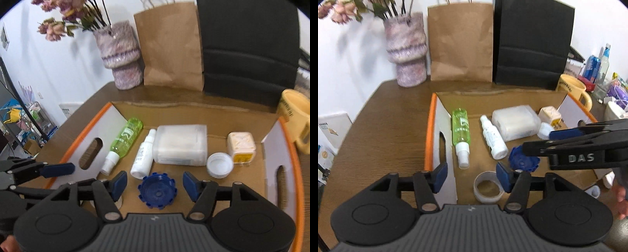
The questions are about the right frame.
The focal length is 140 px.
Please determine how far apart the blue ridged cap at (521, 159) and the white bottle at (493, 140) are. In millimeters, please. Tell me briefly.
~59 millimetres
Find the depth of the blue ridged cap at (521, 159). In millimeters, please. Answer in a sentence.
It's roughly 224 millimetres from the lens.
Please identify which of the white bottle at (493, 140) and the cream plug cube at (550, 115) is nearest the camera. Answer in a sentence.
Pretty sure it's the white bottle.
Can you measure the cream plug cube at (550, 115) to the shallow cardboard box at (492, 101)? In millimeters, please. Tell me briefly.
Roughly 139 millimetres in a straight line.
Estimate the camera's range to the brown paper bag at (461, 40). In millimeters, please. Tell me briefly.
387 millimetres or so.
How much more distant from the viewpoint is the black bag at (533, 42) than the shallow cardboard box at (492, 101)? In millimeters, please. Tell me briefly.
by 54 millimetres
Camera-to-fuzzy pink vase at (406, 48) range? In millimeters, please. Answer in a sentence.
The camera is 337 millimetres from the fuzzy pink vase at (406, 48).
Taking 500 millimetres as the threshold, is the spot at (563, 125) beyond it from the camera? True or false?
False
